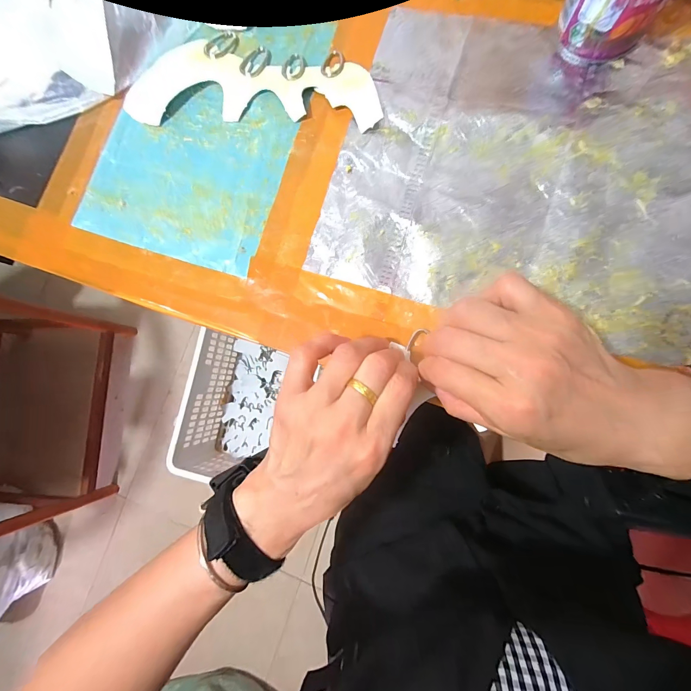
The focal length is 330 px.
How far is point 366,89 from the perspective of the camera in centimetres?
26.2

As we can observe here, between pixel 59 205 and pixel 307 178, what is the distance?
9.10 inches

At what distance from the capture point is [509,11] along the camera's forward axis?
0.871 ft

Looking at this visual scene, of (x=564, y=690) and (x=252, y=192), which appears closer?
(x=564, y=690)

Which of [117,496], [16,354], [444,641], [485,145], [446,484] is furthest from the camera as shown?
[16,354]

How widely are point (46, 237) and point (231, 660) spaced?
1185 mm

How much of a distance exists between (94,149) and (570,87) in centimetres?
40.6

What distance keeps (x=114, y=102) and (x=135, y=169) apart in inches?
2.79

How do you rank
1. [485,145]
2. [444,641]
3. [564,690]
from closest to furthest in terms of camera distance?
1. [564,690]
2. [444,641]
3. [485,145]

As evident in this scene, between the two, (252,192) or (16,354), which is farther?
(16,354)

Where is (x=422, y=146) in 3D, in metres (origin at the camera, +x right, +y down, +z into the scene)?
(0.062, -0.159, 0.261)

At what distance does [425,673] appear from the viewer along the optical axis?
0.200 m

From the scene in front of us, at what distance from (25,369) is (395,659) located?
1.487 meters

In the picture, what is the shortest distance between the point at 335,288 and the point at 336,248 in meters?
0.032

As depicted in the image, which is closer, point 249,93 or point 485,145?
point 485,145

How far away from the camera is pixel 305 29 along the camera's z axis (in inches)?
11.41

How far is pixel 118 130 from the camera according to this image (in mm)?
299

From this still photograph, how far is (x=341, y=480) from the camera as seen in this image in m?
0.189

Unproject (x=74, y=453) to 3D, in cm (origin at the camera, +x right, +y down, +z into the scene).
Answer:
(-102.3, 41.0, 123.8)

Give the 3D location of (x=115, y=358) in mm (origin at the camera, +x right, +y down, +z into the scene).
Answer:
(-724, 40, 1031)

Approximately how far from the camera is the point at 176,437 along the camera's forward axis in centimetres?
78.9

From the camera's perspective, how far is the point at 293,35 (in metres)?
0.291

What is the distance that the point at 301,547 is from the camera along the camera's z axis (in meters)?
1.049
